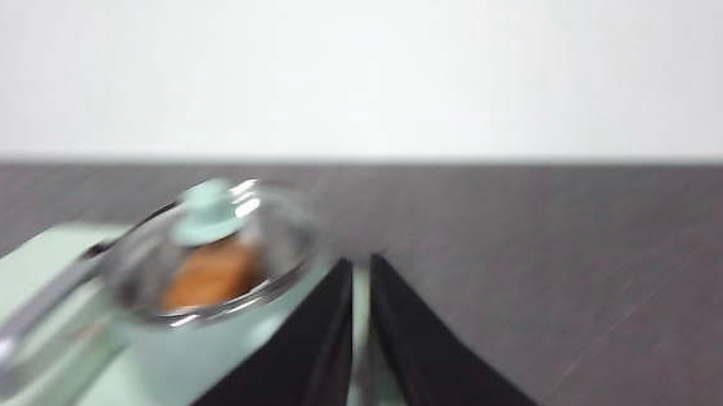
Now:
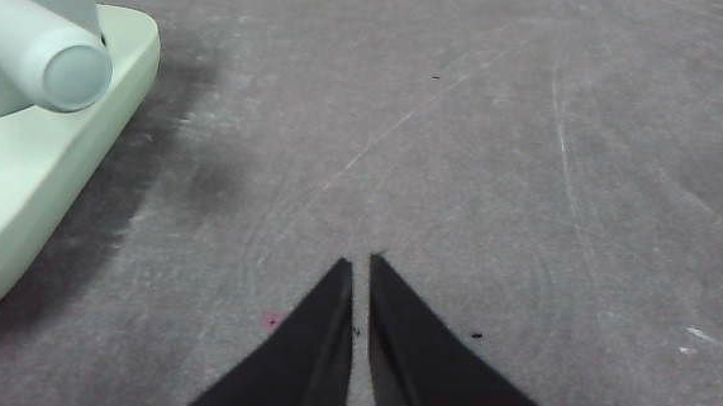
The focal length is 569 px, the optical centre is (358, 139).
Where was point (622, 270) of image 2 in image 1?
out of view
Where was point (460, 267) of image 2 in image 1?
out of view
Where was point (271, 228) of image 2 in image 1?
out of view
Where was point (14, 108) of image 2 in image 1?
hidden
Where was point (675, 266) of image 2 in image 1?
out of view
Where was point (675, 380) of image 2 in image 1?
out of view
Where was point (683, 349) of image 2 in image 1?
out of view
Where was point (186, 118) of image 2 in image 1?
hidden
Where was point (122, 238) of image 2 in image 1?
out of view
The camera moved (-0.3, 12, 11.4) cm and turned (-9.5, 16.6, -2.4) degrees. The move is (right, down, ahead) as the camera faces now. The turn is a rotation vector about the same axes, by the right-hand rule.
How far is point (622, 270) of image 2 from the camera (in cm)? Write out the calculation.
Match in image 1: out of view, so can't triangulate
Depth by eye ≈ 29.2 cm
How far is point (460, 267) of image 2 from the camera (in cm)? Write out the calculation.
Match in image 1: out of view, so can't triangulate
Depth by eye ≈ 28.7 cm
